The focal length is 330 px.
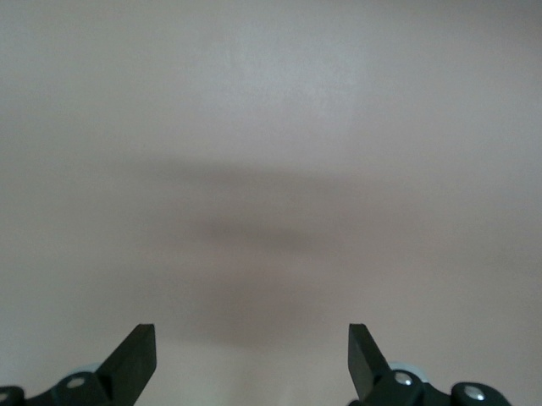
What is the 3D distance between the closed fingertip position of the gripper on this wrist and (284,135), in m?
0.372

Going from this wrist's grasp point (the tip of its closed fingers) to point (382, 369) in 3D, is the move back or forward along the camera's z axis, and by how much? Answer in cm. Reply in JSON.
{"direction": "back", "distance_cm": 5.1}

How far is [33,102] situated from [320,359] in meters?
0.624

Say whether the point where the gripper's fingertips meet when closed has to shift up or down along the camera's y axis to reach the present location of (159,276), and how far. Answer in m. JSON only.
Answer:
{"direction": "down", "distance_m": 0.055}

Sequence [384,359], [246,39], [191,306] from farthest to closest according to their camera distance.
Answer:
[191,306]
[246,39]
[384,359]

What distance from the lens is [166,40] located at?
456 millimetres

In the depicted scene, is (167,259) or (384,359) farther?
(167,259)

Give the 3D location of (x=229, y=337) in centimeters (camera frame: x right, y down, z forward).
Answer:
(-7.9, 23.2, 58.1)

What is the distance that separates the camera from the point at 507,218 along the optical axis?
0.530 meters

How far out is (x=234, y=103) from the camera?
1.578 feet

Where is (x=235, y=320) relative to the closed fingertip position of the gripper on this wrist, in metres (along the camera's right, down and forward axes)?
(-0.056, 0.138, 0.410)

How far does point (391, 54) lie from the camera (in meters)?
0.465

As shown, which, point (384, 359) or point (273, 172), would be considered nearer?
point (384, 359)

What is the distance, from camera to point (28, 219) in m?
0.527

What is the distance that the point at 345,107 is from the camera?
48.3cm

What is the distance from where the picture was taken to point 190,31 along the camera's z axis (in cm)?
45.4

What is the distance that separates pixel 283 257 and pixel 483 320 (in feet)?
1.222

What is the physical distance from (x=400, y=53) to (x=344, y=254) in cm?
31.5

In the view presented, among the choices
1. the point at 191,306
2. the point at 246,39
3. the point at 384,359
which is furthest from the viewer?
the point at 191,306

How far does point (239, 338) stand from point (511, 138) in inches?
21.69

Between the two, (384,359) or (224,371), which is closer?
(384,359)

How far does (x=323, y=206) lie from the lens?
1.731ft

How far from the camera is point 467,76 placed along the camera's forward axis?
1.555 ft

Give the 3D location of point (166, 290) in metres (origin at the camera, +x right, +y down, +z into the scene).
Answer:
(-0.183, 0.143, 0.559)

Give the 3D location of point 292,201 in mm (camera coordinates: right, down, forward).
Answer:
(30, -8, 525)

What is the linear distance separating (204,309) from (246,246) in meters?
0.137

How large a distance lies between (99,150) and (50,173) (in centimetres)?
8.9
